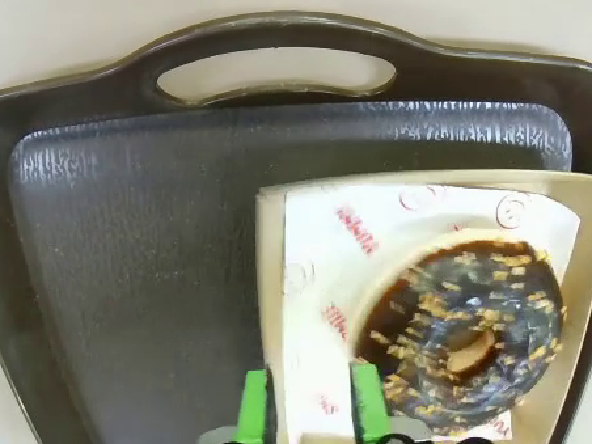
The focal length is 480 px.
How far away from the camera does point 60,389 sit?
22.1cm

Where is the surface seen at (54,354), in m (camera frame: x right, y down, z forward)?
(-0.126, 0.066, 0.217)

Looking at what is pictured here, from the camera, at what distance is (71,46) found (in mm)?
171

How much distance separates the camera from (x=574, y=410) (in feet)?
0.641

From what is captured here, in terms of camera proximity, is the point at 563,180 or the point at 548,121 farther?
the point at 548,121

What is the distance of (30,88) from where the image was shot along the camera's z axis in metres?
0.152

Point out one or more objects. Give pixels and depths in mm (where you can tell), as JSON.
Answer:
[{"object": "paper box", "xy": [295, 321], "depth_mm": 167}, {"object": "chocolate donut", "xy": [472, 329]}]

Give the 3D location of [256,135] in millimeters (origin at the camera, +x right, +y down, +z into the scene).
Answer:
(-16, -33, 181)

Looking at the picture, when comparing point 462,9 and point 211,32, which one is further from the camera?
point 462,9

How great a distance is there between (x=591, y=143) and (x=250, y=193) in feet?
0.473

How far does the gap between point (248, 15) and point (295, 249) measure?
7.7 cm

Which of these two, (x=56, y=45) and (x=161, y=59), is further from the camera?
(x=56, y=45)

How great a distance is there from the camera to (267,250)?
16.2cm

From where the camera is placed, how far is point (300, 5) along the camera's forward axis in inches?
6.54

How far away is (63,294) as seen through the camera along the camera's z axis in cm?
20.6

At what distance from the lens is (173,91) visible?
17.3 centimetres

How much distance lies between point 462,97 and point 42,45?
0.173 m

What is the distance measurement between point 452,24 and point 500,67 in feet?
0.095
